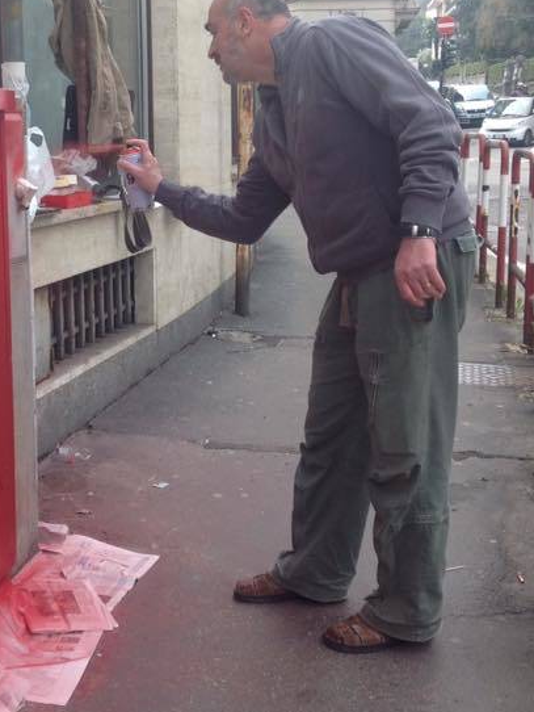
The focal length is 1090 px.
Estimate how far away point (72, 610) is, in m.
3.40
